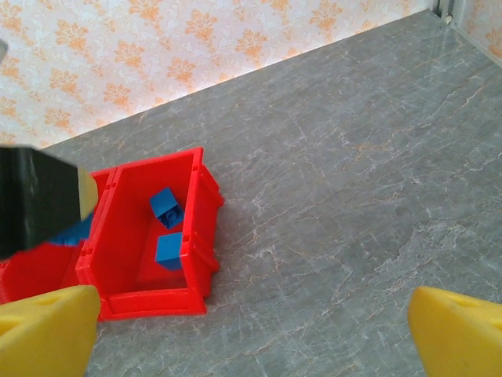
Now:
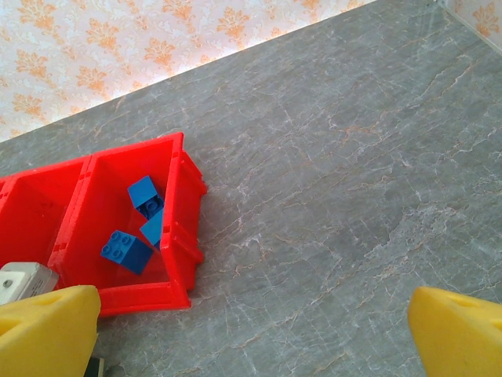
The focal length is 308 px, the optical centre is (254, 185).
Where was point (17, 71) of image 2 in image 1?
[50, 88]
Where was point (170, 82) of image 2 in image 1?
[190, 98]
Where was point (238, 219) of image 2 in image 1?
[253, 231]
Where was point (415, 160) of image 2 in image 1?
[425, 178]
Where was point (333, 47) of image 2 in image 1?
[347, 67]
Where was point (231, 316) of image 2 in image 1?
[245, 324]
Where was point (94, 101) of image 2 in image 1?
[118, 115]
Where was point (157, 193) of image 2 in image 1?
[177, 204]
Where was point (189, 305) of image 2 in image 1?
[205, 312]
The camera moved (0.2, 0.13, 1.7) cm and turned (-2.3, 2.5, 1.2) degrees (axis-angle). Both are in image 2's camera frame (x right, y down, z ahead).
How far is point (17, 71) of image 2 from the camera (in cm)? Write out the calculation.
In image 1: (50, 88)
Lens distortion: small
Without the rotation = (50, 88) rotated by (2.3, -2.5, -1.2) degrees = (25, 76)
Shift in x = 25 - 17 = 8 px, too small to triangulate
Depth ≈ 54.3 cm
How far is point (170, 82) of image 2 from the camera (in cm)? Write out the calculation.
In image 1: (190, 98)
Lens distortion: small
Without the rotation = (190, 98) rotated by (2.3, -2.5, -1.2) degrees = (173, 85)
Shift in x = 173 - 170 = 3 px, too small to triangulate
Depth ≈ 55.8 cm
